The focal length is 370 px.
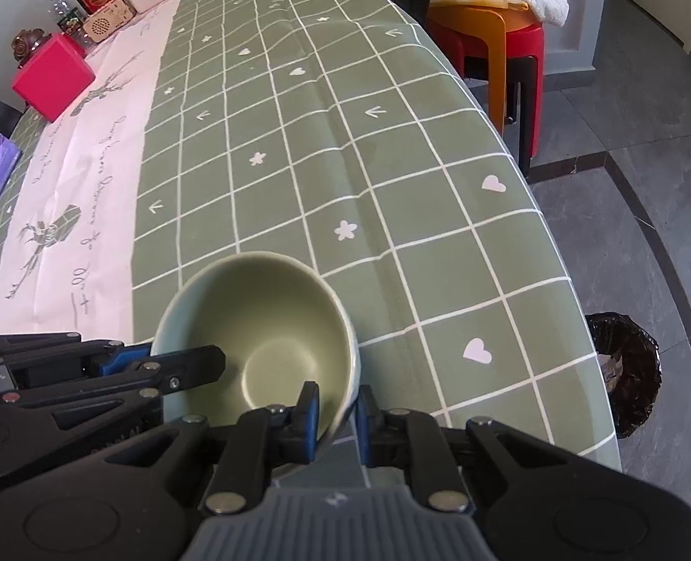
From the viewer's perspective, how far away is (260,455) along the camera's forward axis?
7.1cm

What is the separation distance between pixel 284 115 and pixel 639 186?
121.1 cm

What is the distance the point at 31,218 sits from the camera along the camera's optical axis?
0.38 m

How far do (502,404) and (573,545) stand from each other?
0.15m

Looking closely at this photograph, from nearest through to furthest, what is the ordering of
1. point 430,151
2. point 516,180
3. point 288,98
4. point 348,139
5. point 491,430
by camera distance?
point 491,430 → point 516,180 → point 430,151 → point 348,139 → point 288,98

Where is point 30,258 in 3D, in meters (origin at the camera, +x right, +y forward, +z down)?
(-0.379, 0.341, -0.033)

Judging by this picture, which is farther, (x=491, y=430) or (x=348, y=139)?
(x=348, y=139)

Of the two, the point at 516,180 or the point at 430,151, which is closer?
the point at 516,180

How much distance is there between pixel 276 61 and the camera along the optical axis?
337 millimetres

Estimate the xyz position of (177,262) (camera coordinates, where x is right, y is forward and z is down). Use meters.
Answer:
(-0.126, 0.265, -0.014)

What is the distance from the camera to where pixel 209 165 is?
29.7cm

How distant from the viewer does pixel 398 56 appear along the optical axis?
0.29m

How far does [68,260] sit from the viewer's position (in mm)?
310

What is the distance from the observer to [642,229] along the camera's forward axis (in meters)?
0.89

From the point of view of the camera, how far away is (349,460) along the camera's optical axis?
0.18m

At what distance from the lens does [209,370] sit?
6.17 inches

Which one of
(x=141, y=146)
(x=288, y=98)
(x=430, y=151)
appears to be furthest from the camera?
(x=141, y=146)

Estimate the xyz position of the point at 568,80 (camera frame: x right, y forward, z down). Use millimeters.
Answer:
(843, 1104, -770)

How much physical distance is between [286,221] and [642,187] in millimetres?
1252

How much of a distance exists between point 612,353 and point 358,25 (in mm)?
769

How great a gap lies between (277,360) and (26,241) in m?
0.43

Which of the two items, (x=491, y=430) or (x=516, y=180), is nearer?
(x=491, y=430)

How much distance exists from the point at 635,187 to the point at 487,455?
4.299ft
